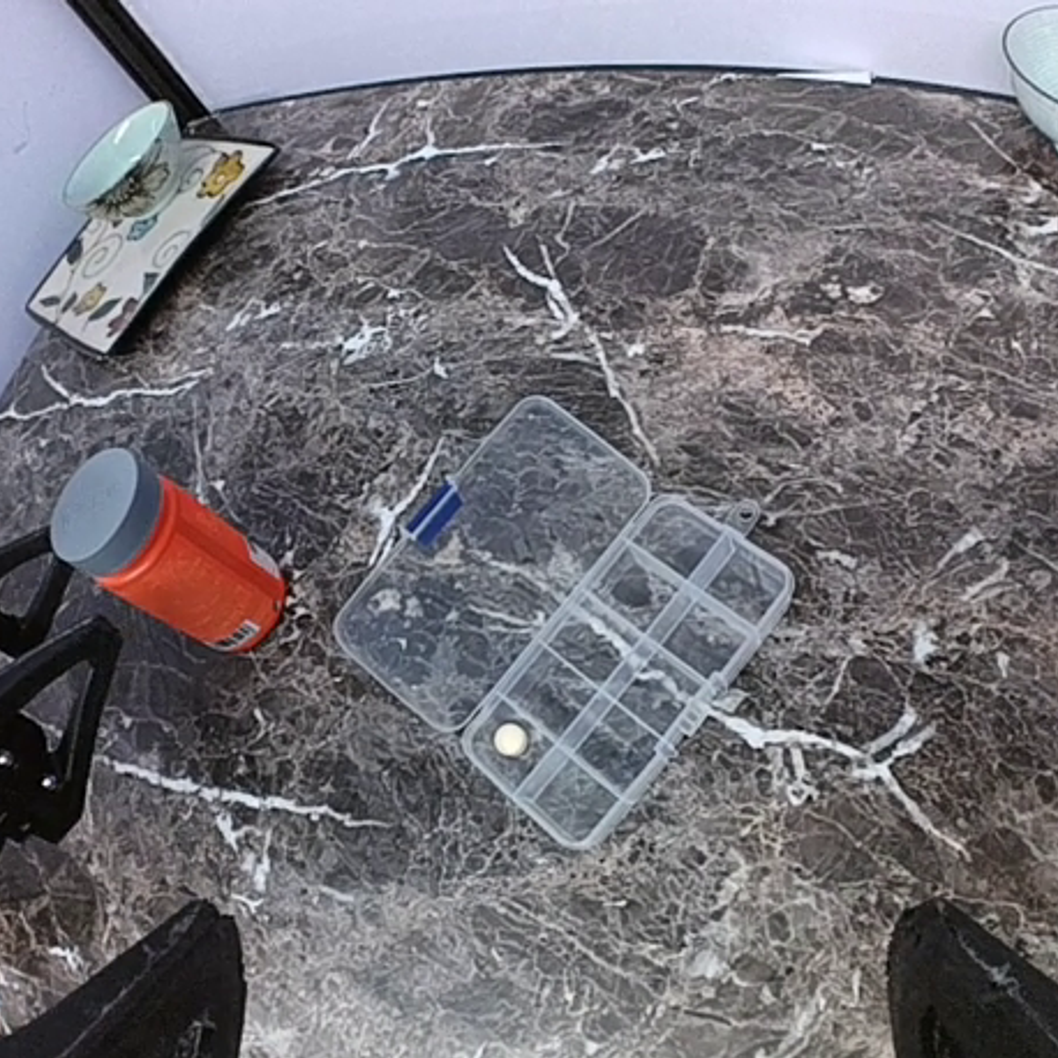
- Which should a helper touch first if told to work through the objects from right to left in this photo, the lid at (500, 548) or the orange bottle at (155, 548)?
- the lid
- Which of the orange bottle at (155, 548) or the small pale round pill at (509, 738) could be slid left, as the camera sees it, without getting any closer to the other?
- the orange bottle
